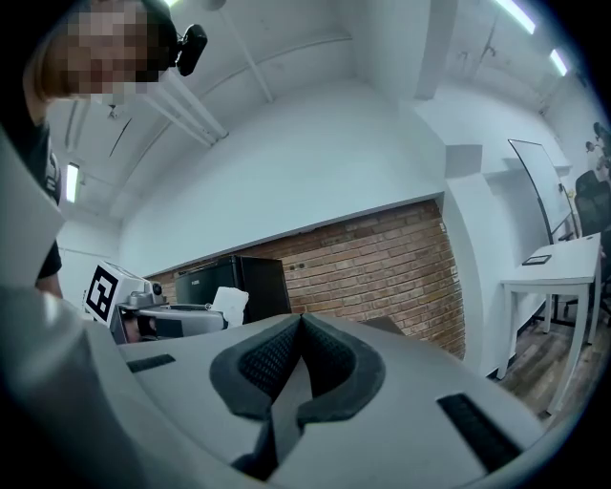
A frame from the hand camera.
Report the depth value at the point at x=314, y=137. Spell it out.
one hundred three centimetres

In this picture, how far from the camera is the point at x=268, y=228? Spell it out.
ninety-seven centimetres

Measure the point at x=260, y=212 to the point at x=268, y=228, straight line. Spell it out.
fifteen centimetres

How far is the point at x=314, y=137 located from the point at x=229, y=213? Spell it out.
ninety-four centimetres

